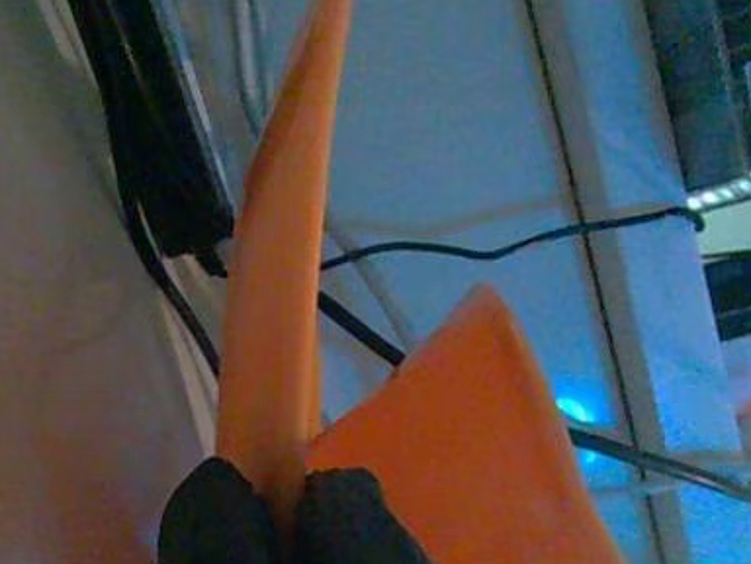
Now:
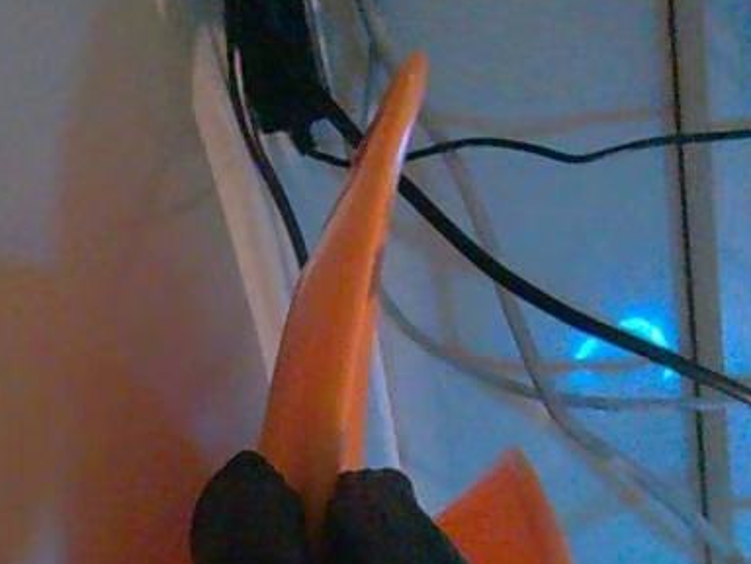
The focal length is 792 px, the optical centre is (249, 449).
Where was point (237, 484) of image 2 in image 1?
on the gripper
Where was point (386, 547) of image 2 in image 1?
on the gripper
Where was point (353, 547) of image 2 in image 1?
on the gripper
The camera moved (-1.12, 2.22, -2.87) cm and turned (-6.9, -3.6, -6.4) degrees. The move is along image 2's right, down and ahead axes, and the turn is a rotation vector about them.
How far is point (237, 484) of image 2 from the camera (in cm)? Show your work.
Same point in image 1: it moves with the camera, so can't triangulate
Depth by eye ≈ 8.8 cm
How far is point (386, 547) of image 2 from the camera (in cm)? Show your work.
Same point in image 1: it moves with the camera, so can't triangulate
Depth by eye ≈ 7.7 cm
